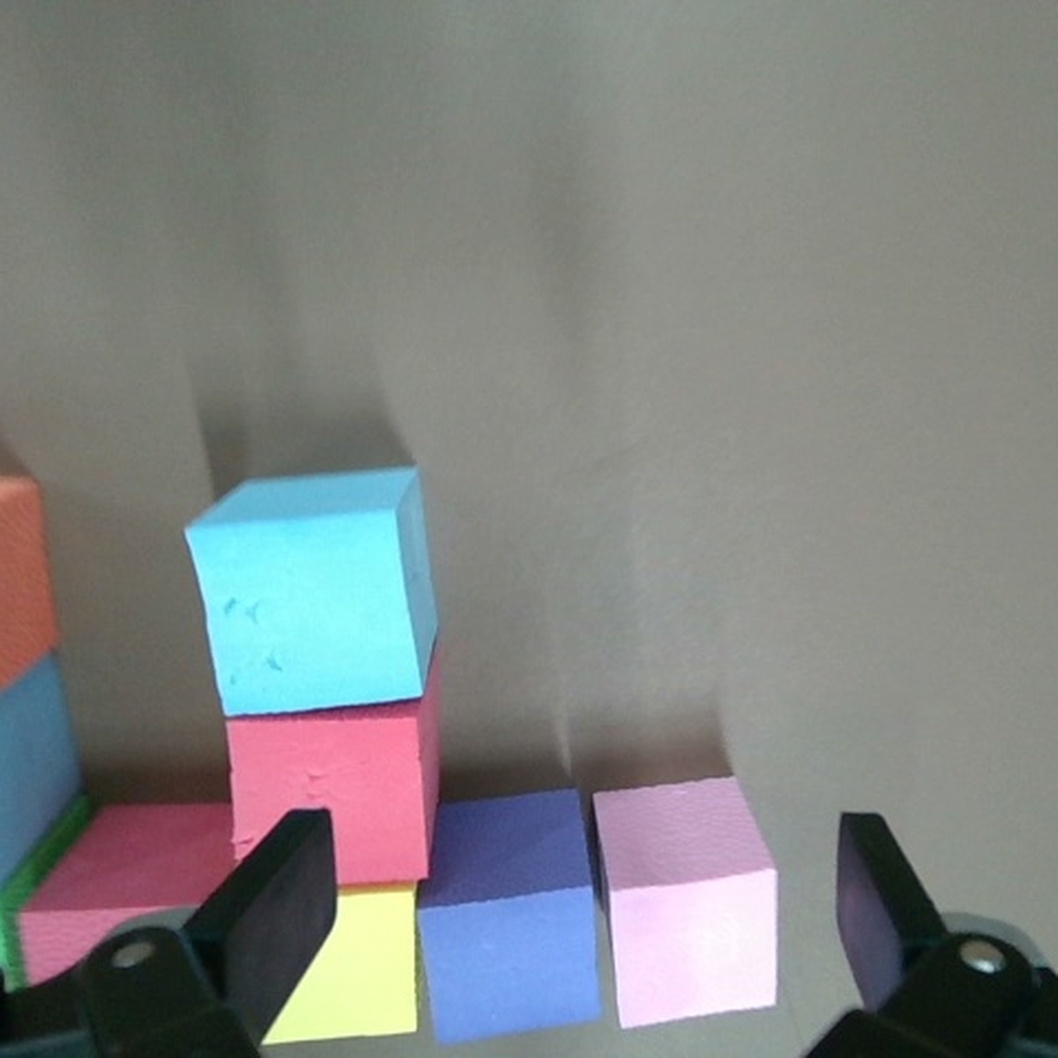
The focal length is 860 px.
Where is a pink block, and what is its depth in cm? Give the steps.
Pixel: (688, 869)
Edges: (608, 910), (777, 890)
Apparent size = √((777 − 608)² + (910 − 890)²) = 170 px
Actual size ≈ 6.1 cm
Distance = focal length × actual size / apparent size = 860 × 6.1 / 170 = 30.9 cm
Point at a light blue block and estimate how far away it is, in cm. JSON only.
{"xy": [311, 563], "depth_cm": 24.6}
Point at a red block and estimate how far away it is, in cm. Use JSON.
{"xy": [360, 761], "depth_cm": 26.6}
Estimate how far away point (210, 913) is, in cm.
11.7
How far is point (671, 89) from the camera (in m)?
0.278
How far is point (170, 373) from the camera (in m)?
0.281
